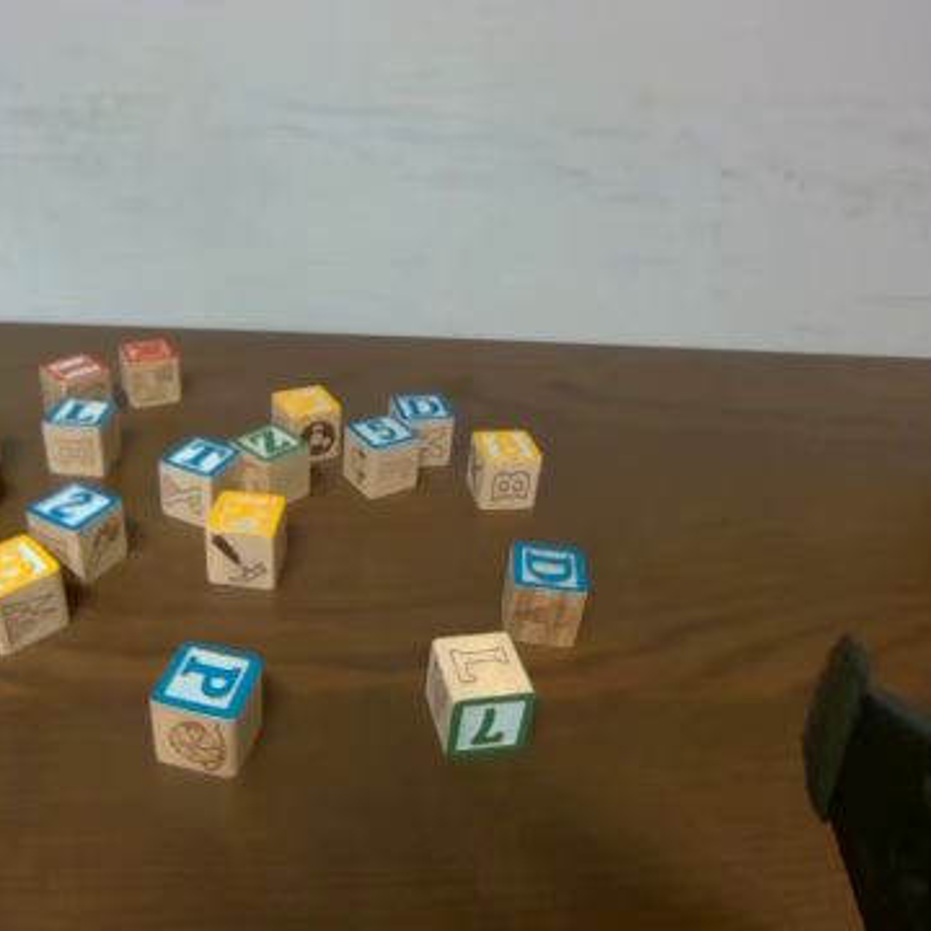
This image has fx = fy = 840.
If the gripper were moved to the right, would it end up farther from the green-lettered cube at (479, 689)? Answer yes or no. No.
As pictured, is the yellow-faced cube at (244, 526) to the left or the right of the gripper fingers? Left.
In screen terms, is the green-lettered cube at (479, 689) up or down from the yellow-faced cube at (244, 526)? Down.
